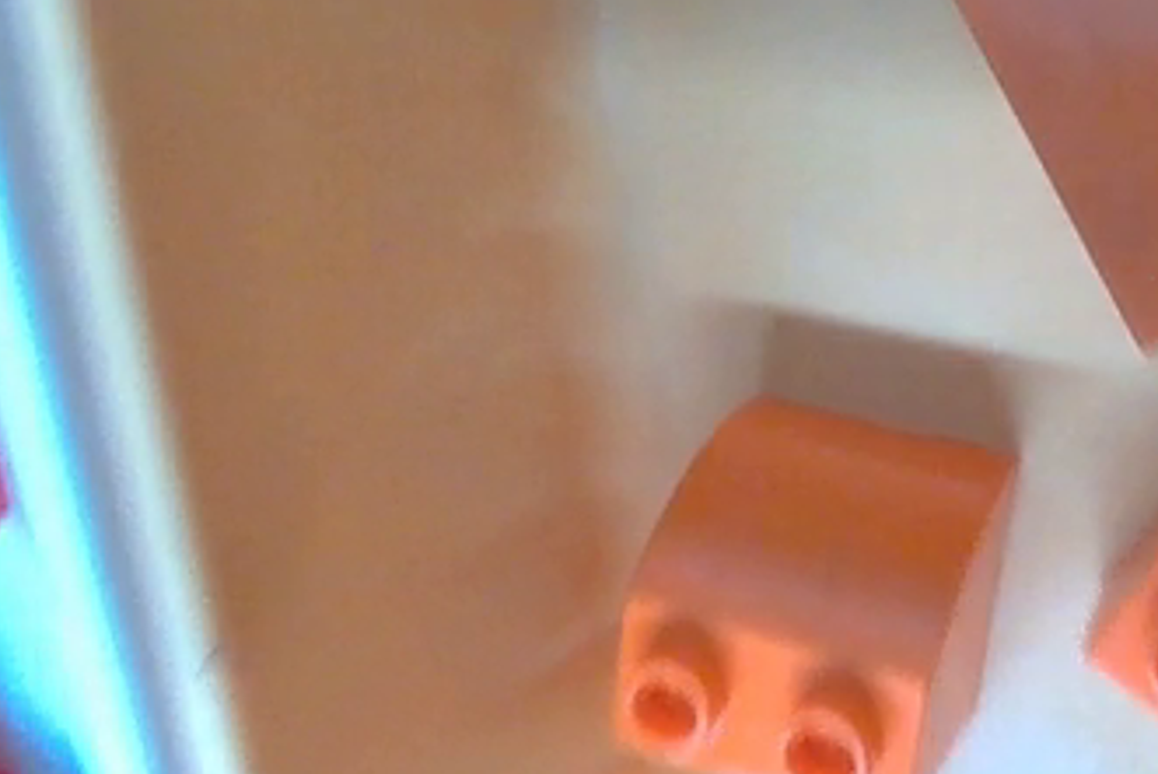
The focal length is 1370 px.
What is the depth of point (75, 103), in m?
0.104
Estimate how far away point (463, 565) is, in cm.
13.6
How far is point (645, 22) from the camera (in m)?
0.152
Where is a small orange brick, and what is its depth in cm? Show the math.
Location: (816, 604)
Edge pixels: (649, 550), (942, 644)
Size in pixels = √((942 - 649)² + (644 - 550)²) = 308 px
Real size ≈ 3.1 cm
Distance from the camera = focal length × real size / size in pixels = 1370 × 3.1 / 308 = 13.8 cm
